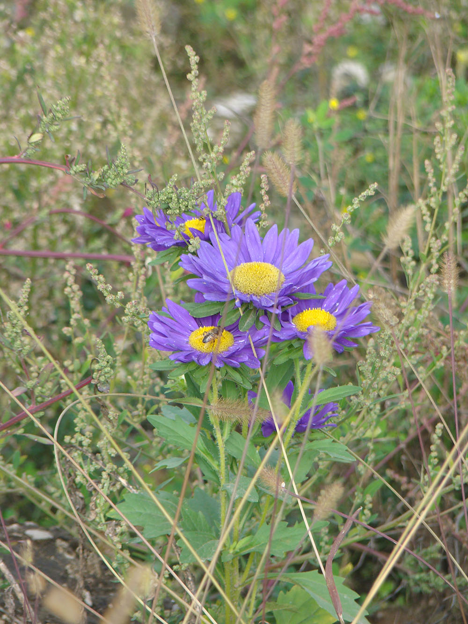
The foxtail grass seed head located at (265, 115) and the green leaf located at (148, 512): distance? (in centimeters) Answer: 21.8 centimeters
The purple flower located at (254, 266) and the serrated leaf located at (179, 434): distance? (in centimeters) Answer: 9.7 centimeters
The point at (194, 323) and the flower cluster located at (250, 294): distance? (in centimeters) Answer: 4.0 centimeters
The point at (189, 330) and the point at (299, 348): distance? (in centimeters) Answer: 5.7 centimeters
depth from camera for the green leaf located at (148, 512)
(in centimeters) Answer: 49.9 centimeters
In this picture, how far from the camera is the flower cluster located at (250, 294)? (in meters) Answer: 0.460 meters
